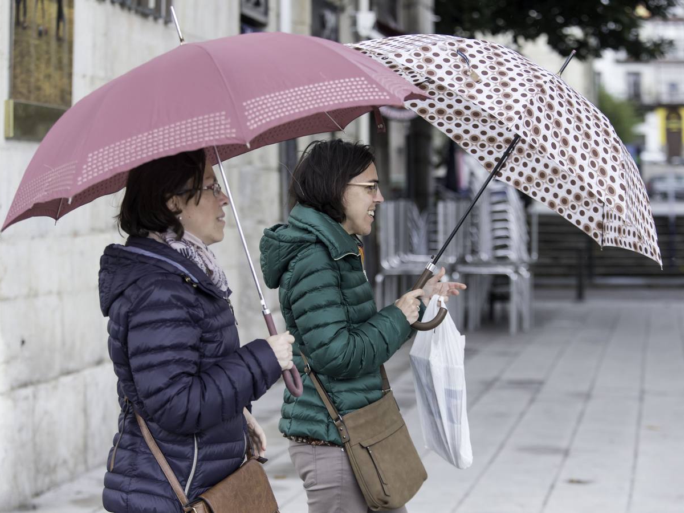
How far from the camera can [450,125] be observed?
147 inches

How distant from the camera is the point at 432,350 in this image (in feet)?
10.6

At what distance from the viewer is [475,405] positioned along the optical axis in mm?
8125

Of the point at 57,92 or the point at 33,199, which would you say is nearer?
the point at 33,199

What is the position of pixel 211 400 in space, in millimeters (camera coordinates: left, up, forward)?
(286, -316, 2359)

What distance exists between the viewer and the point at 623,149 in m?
3.47

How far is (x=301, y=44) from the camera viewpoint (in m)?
2.59

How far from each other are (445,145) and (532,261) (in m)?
6.45

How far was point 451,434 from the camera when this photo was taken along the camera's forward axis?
3264 mm

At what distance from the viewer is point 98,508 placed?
5.17 meters

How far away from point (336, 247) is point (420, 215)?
13.2 m

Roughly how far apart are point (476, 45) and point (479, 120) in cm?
44

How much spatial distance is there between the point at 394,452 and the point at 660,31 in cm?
7823

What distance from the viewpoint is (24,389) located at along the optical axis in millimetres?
5218

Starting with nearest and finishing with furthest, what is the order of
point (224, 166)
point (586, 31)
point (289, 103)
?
1. point (289, 103)
2. point (224, 166)
3. point (586, 31)

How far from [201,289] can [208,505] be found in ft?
1.63

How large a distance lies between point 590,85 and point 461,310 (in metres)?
33.7

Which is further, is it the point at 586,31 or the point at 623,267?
the point at 623,267

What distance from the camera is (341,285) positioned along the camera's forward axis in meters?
3.00

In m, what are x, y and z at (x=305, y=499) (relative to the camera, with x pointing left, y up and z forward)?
(0.19, -1.23, 5.44)

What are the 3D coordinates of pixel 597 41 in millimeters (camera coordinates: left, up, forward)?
(-3732, 3133, 15726)

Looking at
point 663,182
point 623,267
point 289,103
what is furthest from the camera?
point 663,182

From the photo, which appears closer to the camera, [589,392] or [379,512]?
[379,512]
